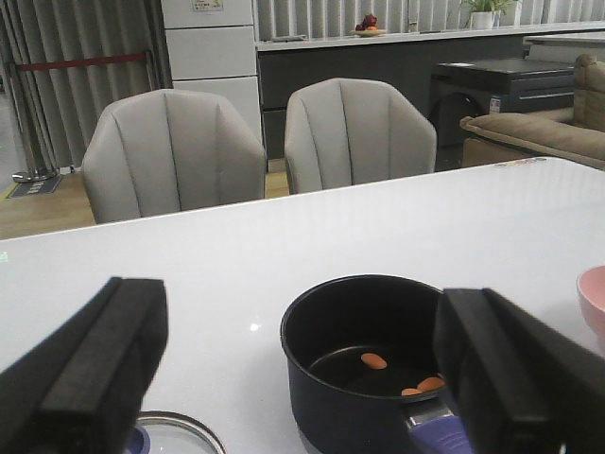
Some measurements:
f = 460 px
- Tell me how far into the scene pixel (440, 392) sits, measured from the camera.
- 33 cm
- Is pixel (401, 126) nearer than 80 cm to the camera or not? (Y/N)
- N
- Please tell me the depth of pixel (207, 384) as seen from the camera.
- 47 cm
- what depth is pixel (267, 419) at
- 42 cm
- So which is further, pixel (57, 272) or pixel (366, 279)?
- Pixel (57, 272)
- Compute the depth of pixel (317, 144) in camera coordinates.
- 138 cm
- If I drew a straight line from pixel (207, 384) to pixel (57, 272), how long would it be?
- 36 cm
